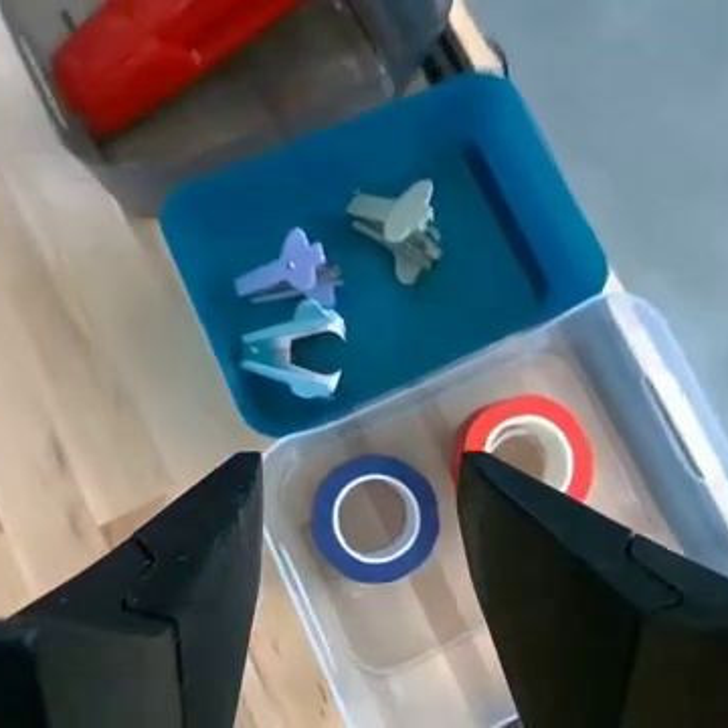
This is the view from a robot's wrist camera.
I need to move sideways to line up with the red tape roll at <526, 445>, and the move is 9.5cm to the right.
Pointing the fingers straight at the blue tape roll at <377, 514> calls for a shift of 2.5cm to the right and 13.5cm down.
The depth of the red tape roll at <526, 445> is 31.6cm.
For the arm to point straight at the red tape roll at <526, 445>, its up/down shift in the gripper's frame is 9.3cm down.
